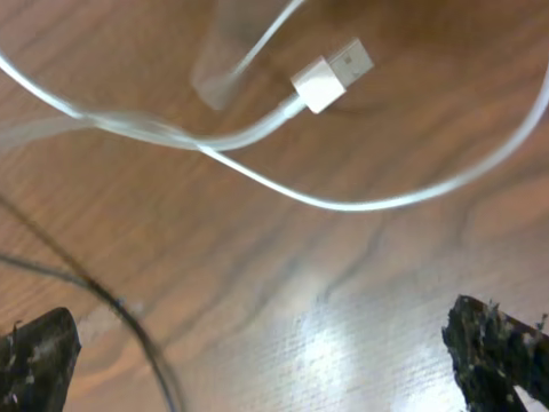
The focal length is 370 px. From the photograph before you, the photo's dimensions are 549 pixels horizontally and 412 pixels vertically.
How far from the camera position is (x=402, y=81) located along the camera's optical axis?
16.8cm

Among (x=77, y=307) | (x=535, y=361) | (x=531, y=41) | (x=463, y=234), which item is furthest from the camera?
(x=77, y=307)

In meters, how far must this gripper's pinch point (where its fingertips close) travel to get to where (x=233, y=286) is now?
0.12

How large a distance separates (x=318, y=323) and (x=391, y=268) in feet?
0.17

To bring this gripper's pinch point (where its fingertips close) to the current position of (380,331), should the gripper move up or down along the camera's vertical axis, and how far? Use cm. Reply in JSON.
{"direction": "down", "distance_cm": 3.2}

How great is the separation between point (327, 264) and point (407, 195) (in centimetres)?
5.4

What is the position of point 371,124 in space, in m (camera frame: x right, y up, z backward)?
(0.045, 0.038, -0.175)

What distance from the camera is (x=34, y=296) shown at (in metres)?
0.26

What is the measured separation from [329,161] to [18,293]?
24.4 centimetres

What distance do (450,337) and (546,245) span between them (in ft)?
0.35

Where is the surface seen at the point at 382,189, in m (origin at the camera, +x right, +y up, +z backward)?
(0.051, 0.008, -0.181)

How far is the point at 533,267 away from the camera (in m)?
0.17

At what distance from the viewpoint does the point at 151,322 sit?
23.6 centimetres

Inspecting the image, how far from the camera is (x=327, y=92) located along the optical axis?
5.44 inches

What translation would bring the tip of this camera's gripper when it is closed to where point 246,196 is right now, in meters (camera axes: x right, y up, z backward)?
(-0.009, 0.040, -0.105)

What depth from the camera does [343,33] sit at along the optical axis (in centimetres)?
16.9

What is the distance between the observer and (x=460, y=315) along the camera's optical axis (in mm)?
92

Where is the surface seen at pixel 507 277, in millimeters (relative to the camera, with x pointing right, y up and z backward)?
(108, -33, -178)

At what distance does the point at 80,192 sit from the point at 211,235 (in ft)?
0.30

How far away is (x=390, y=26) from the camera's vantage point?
16.4cm

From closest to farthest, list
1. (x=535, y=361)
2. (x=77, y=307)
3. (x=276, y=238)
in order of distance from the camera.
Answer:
1. (x=535, y=361)
2. (x=276, y=238)
3. (x=77, y=307)

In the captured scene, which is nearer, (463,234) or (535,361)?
(535,361)

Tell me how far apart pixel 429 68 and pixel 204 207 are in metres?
0.13

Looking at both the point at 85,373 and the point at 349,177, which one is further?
the point at 85,373

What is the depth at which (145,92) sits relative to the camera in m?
0.20

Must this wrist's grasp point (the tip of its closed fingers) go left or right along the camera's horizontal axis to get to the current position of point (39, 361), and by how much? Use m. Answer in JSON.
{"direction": "left", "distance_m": 0.045}

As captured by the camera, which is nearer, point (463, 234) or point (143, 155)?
point (463, 234)
